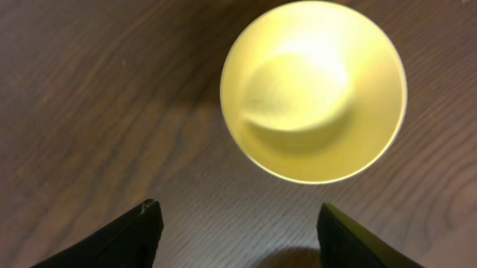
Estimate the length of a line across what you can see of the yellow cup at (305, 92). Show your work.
Actual size ~ 12.5 cm
Endpoints: (220, 92), (406, 92)
Size in the image = 406 - 220 = 186 px
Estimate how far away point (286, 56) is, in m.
0.201
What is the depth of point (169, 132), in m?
0.203
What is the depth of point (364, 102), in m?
0.186
